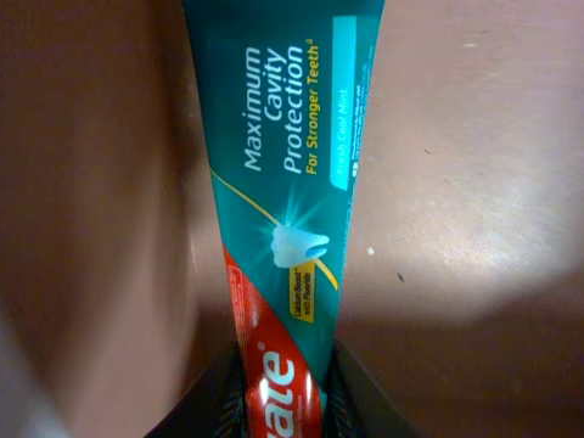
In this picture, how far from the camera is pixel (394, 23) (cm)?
10.1 centimeters

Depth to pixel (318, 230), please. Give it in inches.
2.8 inches

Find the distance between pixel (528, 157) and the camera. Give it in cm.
11.6 centimeters

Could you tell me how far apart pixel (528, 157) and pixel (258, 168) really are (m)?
0.090 meters

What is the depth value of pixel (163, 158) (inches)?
4.8 inches

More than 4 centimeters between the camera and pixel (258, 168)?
yes

